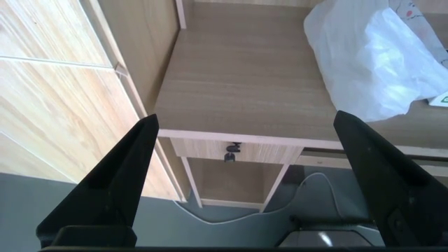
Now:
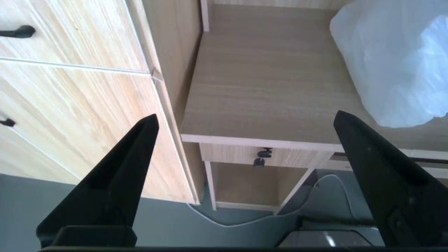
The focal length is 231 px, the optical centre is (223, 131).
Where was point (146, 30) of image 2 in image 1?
[104, 25]
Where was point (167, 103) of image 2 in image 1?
[137, 98]
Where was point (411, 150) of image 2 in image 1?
hidden
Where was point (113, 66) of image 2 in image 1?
[77, 60]
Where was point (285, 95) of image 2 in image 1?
[255, 91]
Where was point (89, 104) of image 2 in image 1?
[60, 99]
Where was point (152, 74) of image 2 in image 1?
[115, 69]
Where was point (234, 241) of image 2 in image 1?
[219, 238]
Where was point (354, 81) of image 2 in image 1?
[323, 77]
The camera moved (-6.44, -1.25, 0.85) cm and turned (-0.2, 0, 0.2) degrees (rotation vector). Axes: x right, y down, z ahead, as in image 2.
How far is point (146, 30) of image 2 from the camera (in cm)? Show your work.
Match in image 1: (104, 25)
Lens distortion: small
Corrected for the turn = (104, 25) rotated by (0.2, 0, -0.2) degrees = (103, 24)
Disparity in x = 103 − 146 = -43 px
Pixels from centre = 103 − 223 = -120 px
Depth = (focal length × move right − pixels from centre × move ahead) ÷ disparity = (231 × (-6.44) − (-120) × 0.85) ÷ (-43) = (-1487.64 − (-102)) ÷ (-43) = -1385.64 ÷ (-43) = 32.2 cm
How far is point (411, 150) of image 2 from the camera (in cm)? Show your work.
Match in image 1: hidden, so can't triangulate
Depth ≈ 43.4 cm
